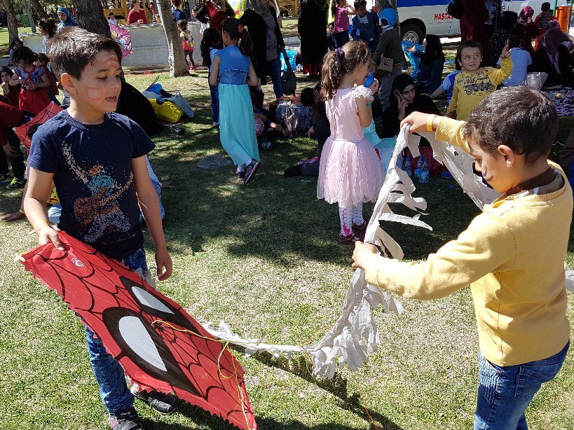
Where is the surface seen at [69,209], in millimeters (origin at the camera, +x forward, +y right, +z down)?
(2268, -965, -23)

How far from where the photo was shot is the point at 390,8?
9.49 meters

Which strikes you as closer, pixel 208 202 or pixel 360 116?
pixel 360 116

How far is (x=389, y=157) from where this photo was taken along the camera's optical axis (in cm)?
525

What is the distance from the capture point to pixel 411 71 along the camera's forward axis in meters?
11.2

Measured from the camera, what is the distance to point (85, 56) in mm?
2090

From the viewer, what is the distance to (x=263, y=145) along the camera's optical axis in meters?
7.31

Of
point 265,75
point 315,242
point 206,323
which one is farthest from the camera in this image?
point 265,75

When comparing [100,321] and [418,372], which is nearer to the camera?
[100,321]

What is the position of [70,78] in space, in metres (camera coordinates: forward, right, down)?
(2.12, -0.90, -0.56)

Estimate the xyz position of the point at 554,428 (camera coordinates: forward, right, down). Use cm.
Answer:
(258, 136, 108)

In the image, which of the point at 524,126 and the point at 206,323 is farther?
the point at 206,323

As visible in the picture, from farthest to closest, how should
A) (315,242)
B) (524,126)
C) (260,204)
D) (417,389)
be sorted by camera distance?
(260,204) → (315,242) → (417,389) → (524,126)

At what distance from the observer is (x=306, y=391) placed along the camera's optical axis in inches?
115

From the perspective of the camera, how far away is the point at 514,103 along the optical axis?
1.55 m

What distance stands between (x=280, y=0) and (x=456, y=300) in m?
33.7

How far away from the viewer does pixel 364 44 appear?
416cm

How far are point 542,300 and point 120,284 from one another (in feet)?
5.53

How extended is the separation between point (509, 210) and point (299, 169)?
4.73m

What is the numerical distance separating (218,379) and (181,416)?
2.09 ft

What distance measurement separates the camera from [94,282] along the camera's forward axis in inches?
83.8

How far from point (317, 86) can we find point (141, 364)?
475cm

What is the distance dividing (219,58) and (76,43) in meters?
4.19
